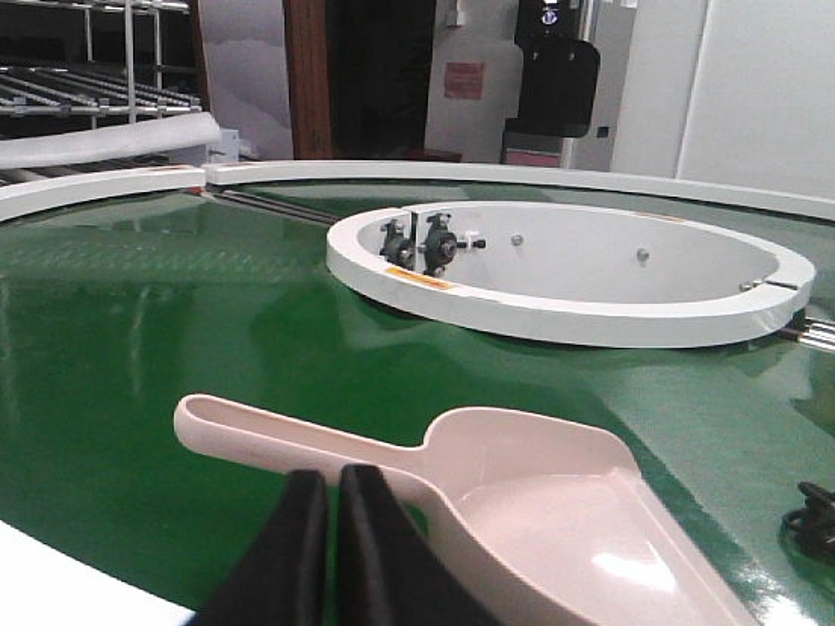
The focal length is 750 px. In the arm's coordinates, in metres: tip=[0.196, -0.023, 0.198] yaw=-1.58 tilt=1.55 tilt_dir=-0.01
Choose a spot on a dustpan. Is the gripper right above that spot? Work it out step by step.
Dustpan: at (577, 528)
Where the gripper would land: (330, 517)
Gap right in the image ≈ 0.148 m
Gap up in the image ≈ 0.248 m
Image right, in the arm's axes = (cos(yaw), sin(yaw)) = (cos(-1.58), sin(-1.58)) = (-0.009, -1.000)
Image up, in the arm's axes = (-sin(yaw), cos(yaw)) = (1.000, -0.009)
Move = gap right × image right + gap up × image up = 0.148 × (-0.009, -1.000) + 0.248 × (1.000, -0.009) = (0.247, -0.150) m
Goal = tip + move = (0.196, -0.023) + (0.247, -0.150) = (0.443, -0.173) m
Distance to move = √(0.247² + (-0.150)²) = 0.289 m
Lined up (within 0.02 m)? 0.289 ≥ 0.02, so no
